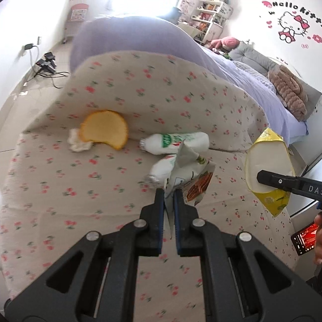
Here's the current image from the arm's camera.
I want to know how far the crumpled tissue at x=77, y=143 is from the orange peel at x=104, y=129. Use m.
0.051 metres

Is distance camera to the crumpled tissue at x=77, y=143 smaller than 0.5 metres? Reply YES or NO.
YES

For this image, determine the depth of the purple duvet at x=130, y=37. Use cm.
17.5 centimetres

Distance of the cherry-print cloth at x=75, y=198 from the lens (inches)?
7.1 inches

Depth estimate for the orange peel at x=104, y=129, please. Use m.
0.228 metres

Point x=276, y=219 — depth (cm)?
26.3 centimetres

